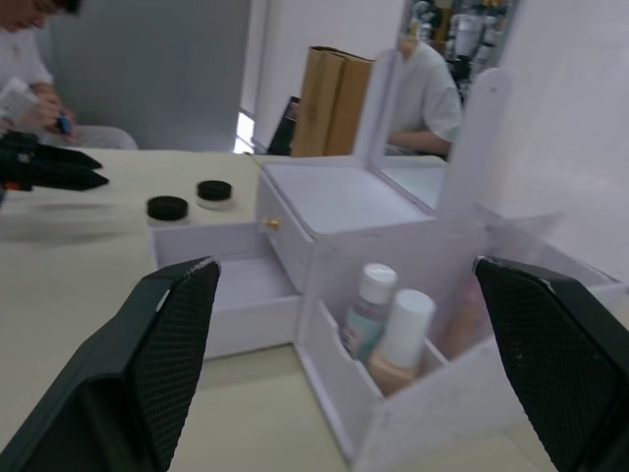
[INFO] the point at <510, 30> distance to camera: 269 mm
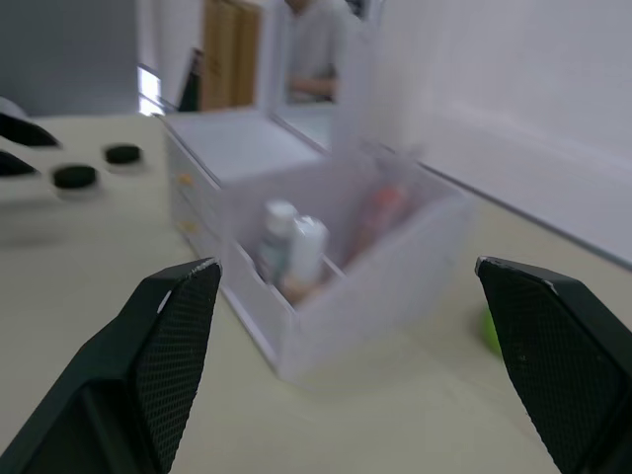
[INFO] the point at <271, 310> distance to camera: 303 mm
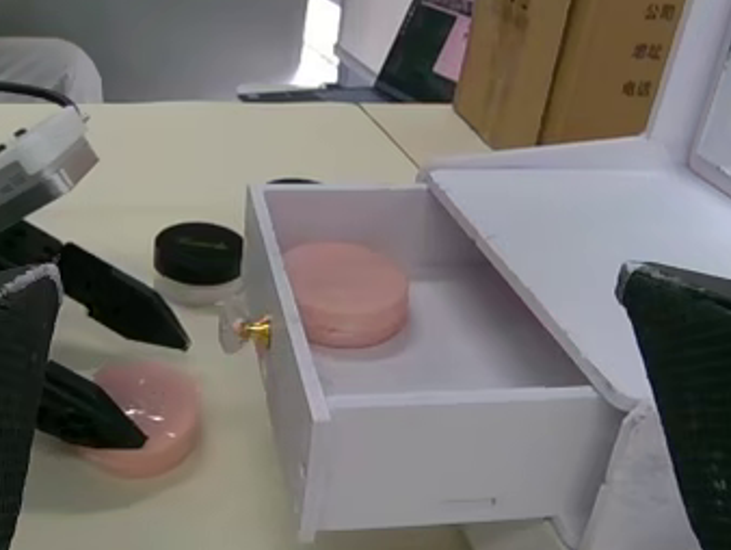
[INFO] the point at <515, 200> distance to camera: 354 mm
